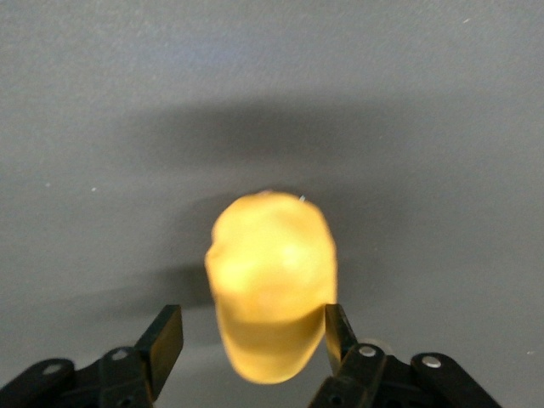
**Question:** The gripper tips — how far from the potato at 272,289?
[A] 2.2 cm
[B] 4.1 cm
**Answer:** [B] 4.1 cm

